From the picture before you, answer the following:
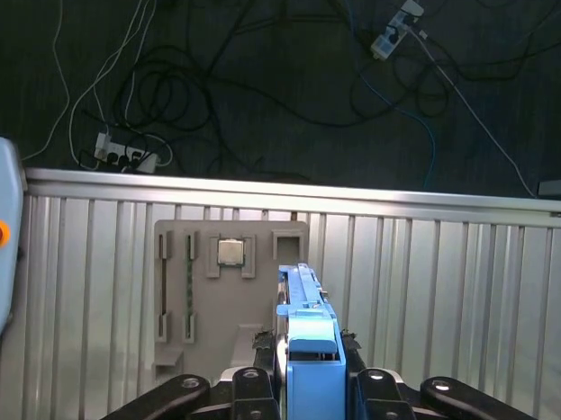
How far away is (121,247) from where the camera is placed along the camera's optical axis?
48.6cm

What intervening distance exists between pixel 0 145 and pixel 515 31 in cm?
162.9

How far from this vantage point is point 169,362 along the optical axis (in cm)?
44.4

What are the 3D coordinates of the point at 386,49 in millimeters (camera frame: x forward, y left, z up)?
(1301, -387, 584)

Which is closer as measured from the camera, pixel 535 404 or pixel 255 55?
pixel 535 404

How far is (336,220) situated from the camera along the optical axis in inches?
19.35

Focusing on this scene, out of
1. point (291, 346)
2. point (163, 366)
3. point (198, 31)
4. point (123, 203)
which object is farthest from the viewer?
point (198, 31)

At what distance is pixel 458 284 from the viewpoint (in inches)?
19.49

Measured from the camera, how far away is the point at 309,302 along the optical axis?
155mm

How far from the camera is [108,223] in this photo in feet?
1.590

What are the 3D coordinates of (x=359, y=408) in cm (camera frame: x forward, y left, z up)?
(10.6, -2.4, -6.0)

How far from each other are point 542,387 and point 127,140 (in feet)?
4.408

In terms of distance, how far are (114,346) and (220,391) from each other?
1.491 ft

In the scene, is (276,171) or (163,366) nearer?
(163,366)

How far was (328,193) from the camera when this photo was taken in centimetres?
49.1

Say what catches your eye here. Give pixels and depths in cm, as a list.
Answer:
- small square chip [230,252]: 46.7 cm
- grey fixture plate [183,292]: 47.6 cm
- ribbed metal tabletop [439,292]: 49.4 cm

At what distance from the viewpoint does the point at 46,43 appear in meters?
1.323

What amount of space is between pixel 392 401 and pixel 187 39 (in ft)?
4.729
